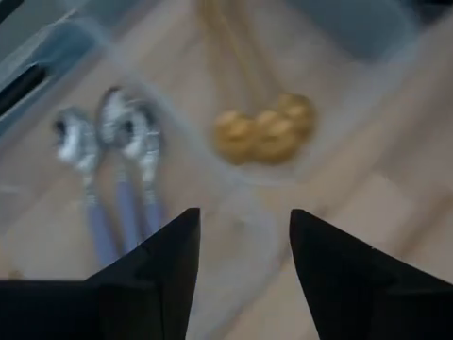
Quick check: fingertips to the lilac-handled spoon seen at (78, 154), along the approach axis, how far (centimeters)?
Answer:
14.1 centimetres
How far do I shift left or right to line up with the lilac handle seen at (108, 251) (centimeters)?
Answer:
9.7 centimetres to the left
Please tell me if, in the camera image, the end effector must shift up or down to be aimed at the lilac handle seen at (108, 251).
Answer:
down
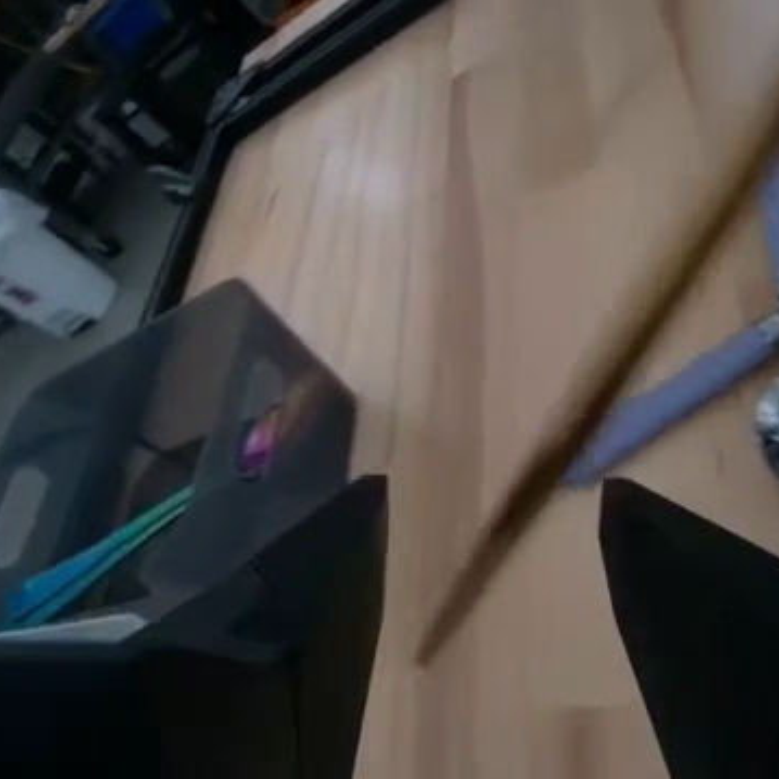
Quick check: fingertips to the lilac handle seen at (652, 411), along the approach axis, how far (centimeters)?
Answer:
13.5 centimetres
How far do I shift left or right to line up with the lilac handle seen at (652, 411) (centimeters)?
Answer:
6.3 centimetres to the right
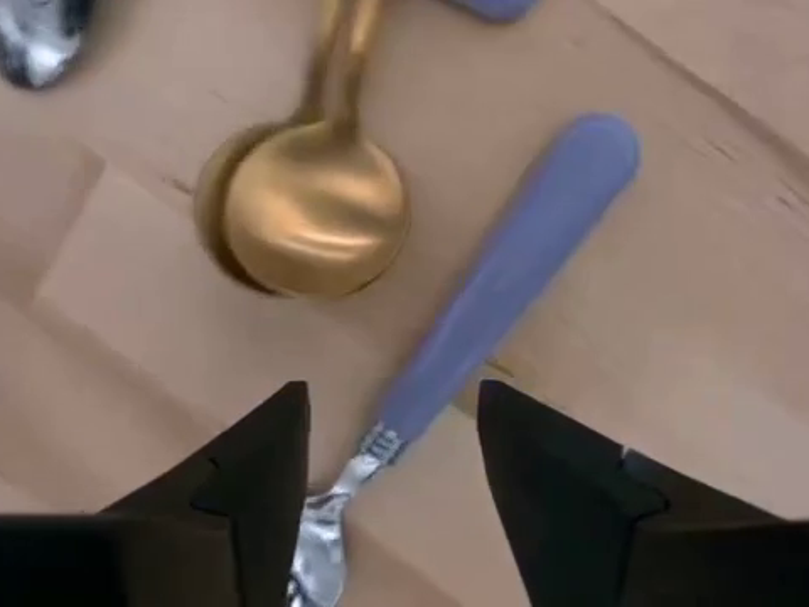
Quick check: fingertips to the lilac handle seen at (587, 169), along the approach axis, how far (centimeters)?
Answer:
2.7 centimetres
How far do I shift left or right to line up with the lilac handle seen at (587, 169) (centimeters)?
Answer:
4.1 centimetres to the right
